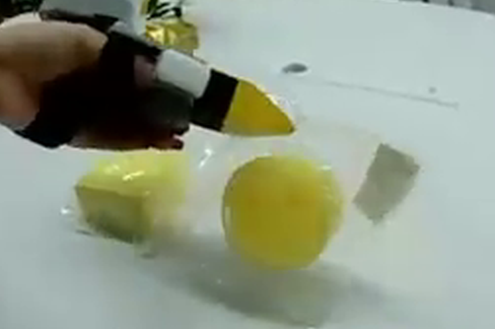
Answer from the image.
the round yellow silicone ball seen at (282, 201) width (real): 79 mm
the yellow silicone block seen at (129, 196) camera distance: 348 mm
